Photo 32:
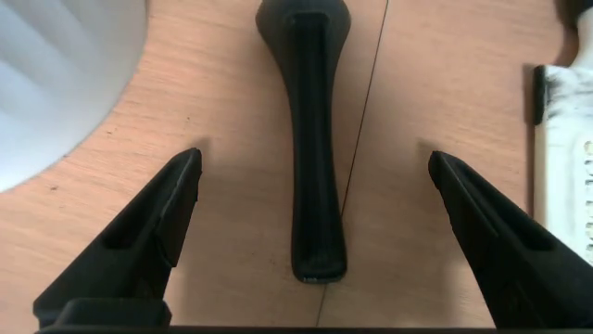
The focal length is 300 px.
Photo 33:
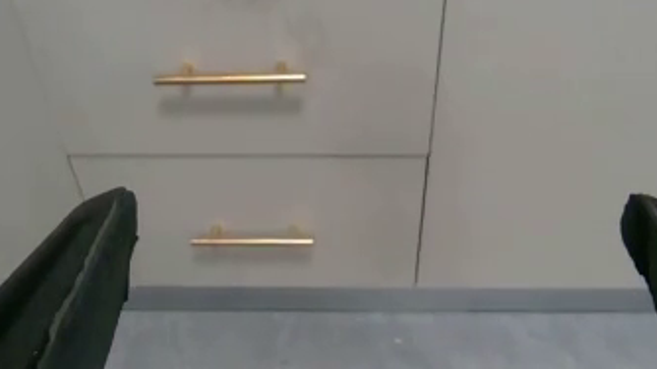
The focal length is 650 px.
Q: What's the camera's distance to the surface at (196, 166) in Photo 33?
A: 695 mm
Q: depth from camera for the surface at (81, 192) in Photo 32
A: 128 mm
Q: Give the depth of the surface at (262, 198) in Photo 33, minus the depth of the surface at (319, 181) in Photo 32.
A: 602 mm
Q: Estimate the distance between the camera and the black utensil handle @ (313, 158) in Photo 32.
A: 122 mm
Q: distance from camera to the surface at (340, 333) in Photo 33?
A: 878 mm
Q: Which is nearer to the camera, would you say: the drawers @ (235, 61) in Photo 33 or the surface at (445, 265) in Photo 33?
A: the drawers @ (235, 61) in Photo 33
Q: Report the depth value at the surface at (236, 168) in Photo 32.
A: 136 mm
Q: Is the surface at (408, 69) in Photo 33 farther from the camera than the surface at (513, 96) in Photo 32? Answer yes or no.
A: yes
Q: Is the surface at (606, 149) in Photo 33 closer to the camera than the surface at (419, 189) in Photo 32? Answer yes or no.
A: no
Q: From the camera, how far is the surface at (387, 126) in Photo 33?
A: 660 mm
